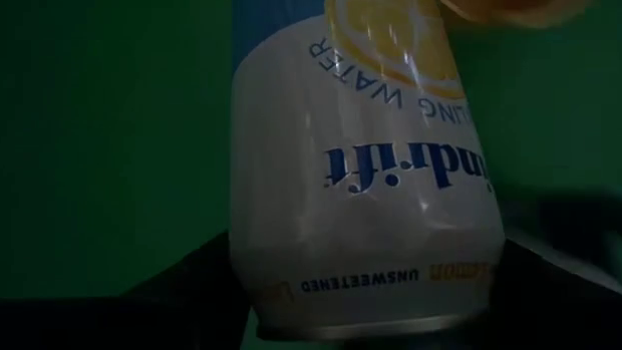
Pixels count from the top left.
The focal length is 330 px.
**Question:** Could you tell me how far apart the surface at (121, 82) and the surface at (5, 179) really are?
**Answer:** around 10.7 cm

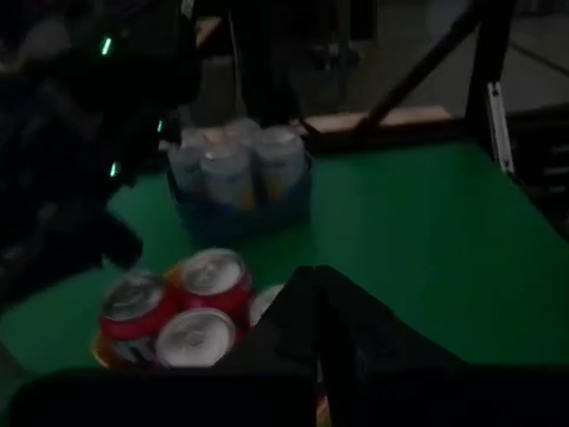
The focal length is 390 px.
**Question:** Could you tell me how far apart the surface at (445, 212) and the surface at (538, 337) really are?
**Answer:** around 21.3 cm

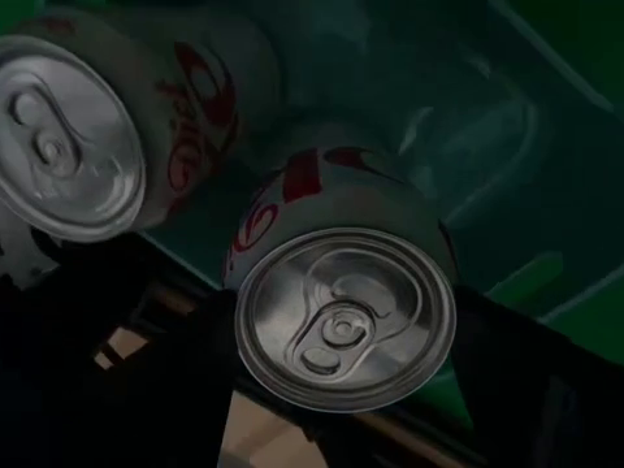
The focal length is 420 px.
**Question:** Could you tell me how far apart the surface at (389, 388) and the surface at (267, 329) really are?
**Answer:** around 3.5 cm

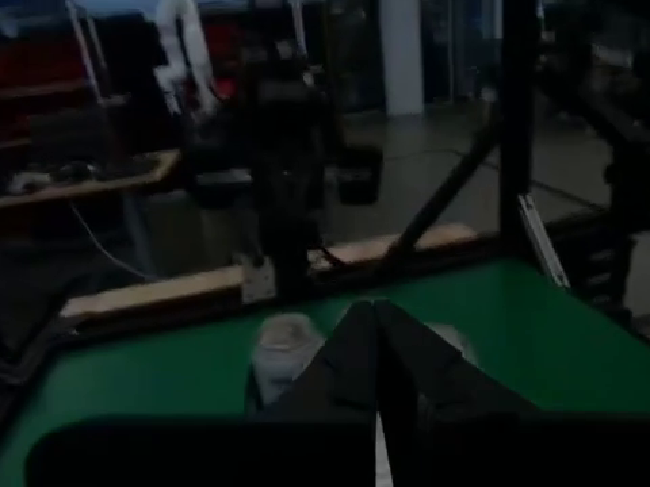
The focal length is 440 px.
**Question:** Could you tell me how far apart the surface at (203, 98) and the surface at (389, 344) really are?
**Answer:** around 274.9 cm

